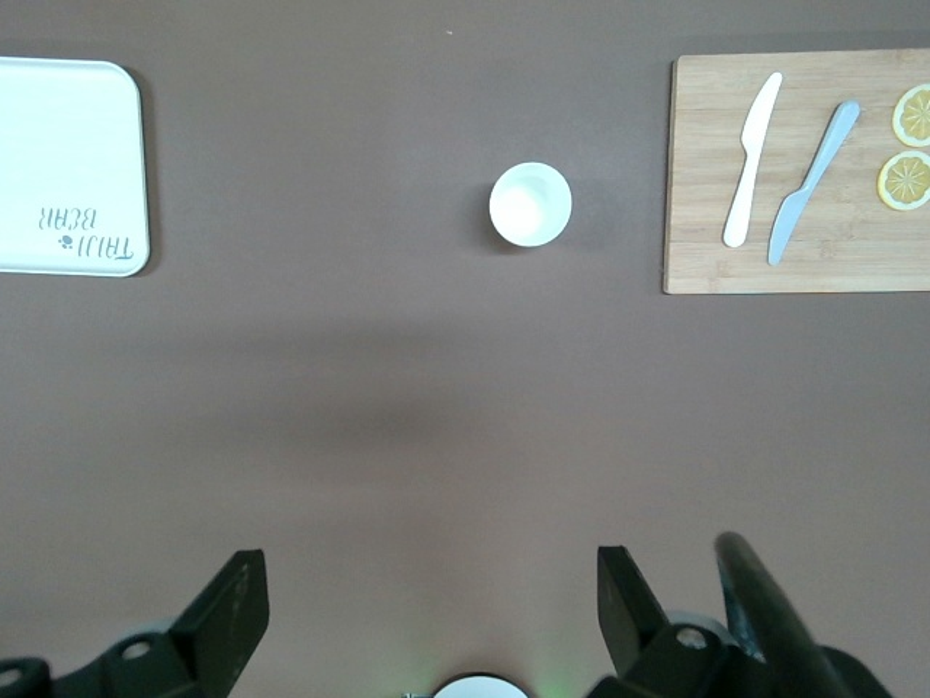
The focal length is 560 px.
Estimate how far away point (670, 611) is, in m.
0.667
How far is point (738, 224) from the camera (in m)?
0.584
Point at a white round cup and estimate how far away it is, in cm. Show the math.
Location: (531, 197)
Opposite edges: (531, 162), (531, 246)
Size in the image = 246 - 162 = 84 px
Real size: about 7.9 cm
Depth = focal length * real size / size in the image = 560 * 7.9 / 84 = 52.7 cm
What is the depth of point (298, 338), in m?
0.629
